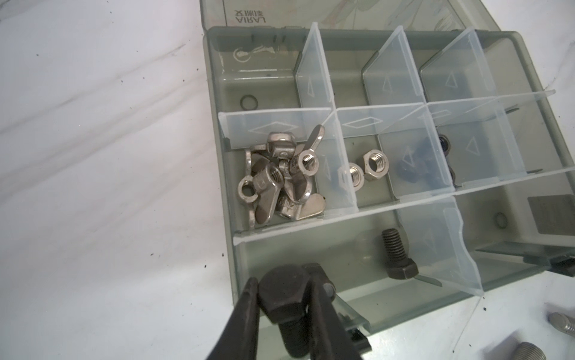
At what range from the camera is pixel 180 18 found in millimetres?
186

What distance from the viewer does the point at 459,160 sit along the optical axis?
19.5cm

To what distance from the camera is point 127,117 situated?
0.527 ft

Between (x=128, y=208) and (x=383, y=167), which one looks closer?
(x=128, y=208)

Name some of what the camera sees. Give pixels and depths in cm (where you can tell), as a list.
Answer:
- open smoky grey organizer box (404, 312)
- black screw (280, 301): 7.8 cm

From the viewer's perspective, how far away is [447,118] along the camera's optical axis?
0.191 metres

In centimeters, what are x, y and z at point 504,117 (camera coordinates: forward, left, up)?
(15.9, -17.4, 4.2)

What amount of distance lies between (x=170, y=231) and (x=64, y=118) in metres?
0.113

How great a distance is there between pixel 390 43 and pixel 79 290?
286mm

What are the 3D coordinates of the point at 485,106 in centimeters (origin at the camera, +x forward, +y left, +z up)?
(17.0, -16.9, 5.3)

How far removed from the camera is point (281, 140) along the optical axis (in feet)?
0.434

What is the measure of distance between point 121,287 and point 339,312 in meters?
0.148

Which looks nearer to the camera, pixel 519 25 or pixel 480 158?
pixel 480 158

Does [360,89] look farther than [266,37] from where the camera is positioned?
Yes

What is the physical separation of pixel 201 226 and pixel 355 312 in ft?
0.396

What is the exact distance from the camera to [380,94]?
0.187 metres

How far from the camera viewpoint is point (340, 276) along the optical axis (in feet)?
0.545

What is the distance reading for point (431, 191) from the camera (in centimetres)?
14.8
